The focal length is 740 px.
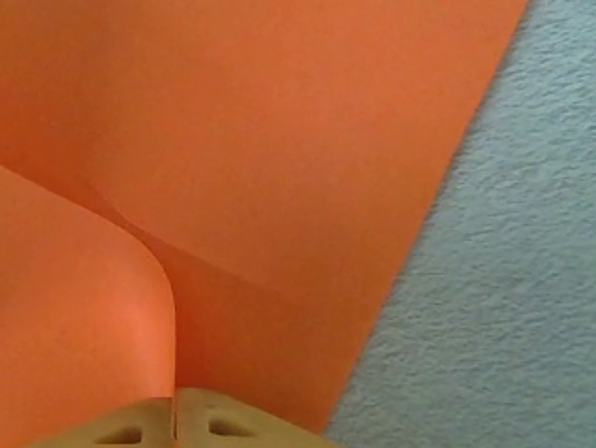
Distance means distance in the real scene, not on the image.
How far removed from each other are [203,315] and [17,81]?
0.041 m

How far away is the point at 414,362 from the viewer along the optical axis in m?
0.089

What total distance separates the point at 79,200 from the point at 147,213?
0.033ft

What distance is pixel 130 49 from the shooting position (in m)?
0.092

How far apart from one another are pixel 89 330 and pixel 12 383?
14 mm

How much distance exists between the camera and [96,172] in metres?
0.096

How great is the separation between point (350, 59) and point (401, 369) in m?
0.036

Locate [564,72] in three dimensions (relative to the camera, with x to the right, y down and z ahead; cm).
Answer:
(2.7, -1.6, 8.1)

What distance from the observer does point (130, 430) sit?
82 mm

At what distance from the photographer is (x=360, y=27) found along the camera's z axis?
86 mm

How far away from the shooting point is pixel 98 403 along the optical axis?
9.9 centimetres

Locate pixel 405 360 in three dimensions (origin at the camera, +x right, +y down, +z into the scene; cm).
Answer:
(1.2, 1.5, 8.9)

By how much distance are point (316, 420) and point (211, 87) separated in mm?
42

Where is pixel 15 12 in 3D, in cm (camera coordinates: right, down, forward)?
(-3.9, -2.9, 9.5)

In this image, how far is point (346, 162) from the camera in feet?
0.288

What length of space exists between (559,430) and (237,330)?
0.120 feet

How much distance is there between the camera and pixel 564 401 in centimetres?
8.5

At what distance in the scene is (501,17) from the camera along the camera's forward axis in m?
0.082
